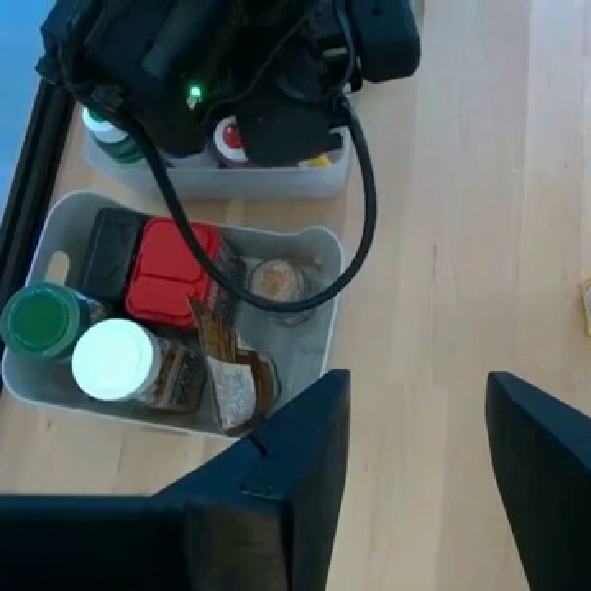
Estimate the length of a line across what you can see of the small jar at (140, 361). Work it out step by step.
True span ≈ 3.9 cm
Edge pixels: (134, 400), (145, 329)
Span in the image = √((145 − 134)² + (400 − 329)²) = 72 px
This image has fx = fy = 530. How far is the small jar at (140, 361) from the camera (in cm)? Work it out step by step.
Distance = focal length × true span / span in the image = 530 × 3.9 / 72 = 28.7 cm
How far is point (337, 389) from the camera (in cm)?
9.3
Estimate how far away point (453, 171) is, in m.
0.43
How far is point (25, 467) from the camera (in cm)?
38.1
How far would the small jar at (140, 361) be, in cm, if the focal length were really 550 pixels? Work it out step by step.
Distance = focal length × true span / span in the image = 550 × 3.9 / 72 = 29.8 cm
